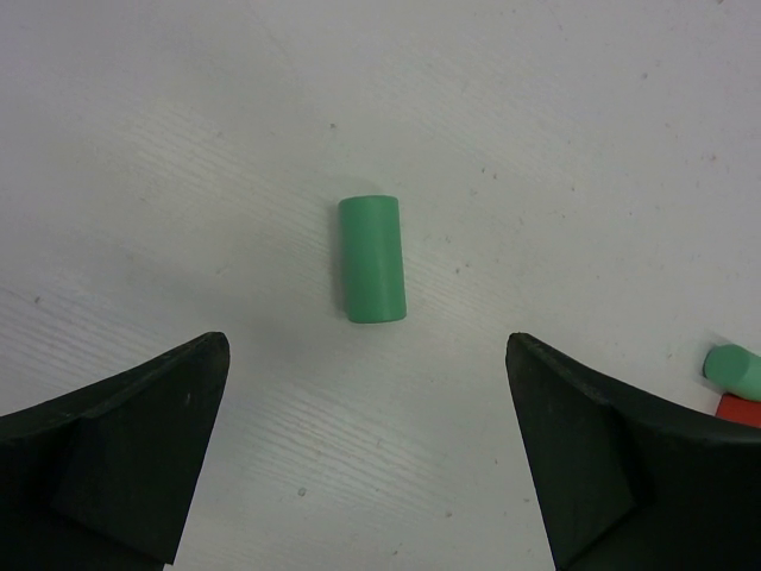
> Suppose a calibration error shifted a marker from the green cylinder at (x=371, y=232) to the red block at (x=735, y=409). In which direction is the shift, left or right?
right
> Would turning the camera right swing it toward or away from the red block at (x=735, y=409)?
toward
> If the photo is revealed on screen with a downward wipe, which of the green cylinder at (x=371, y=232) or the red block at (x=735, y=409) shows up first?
the green cylinder
